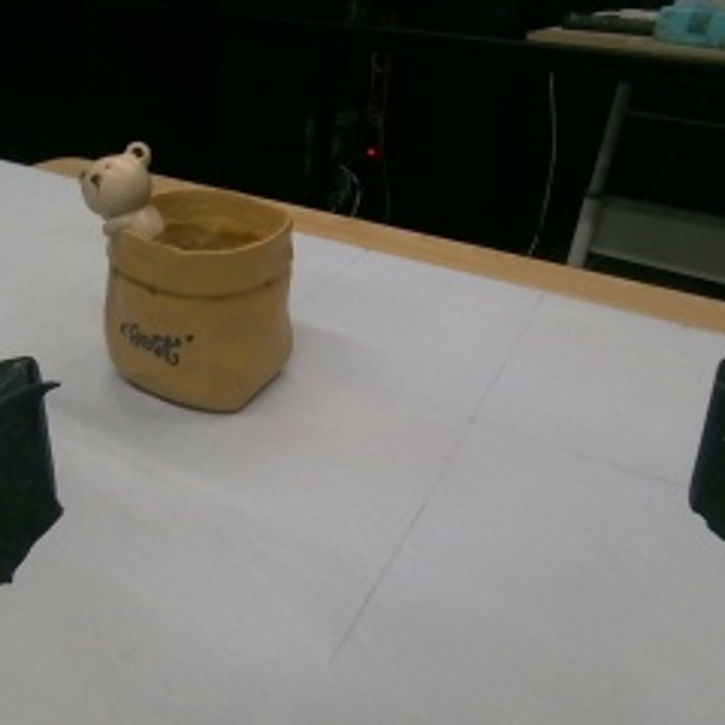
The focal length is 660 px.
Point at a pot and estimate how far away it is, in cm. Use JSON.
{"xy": [197, 303], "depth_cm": 25.6}
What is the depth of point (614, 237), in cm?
158.7
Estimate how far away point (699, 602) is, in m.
0.210
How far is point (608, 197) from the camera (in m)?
1.556
